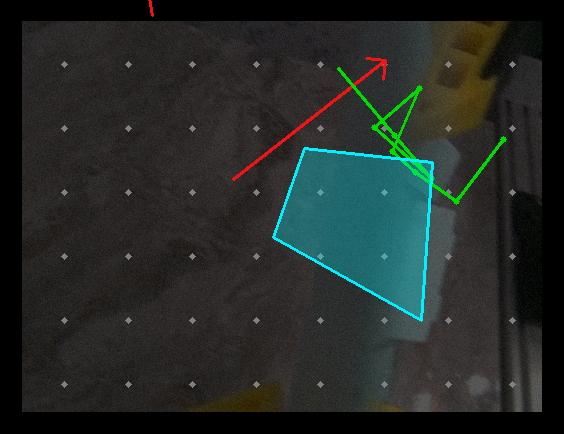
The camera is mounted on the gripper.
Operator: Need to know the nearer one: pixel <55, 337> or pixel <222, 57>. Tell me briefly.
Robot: Pixel <55, 337> is nearer.
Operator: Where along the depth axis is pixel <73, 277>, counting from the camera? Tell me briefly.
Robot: It's about 42.8cm away.
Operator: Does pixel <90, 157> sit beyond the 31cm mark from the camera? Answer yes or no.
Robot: yes
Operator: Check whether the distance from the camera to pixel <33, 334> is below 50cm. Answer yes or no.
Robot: yes
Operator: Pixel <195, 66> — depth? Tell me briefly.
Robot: I'd estimate 65.5cm.
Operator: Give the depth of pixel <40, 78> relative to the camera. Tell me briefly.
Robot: Its depth is about 58.8cm.
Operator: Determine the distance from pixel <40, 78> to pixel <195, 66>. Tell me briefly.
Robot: Around 20.7cm.
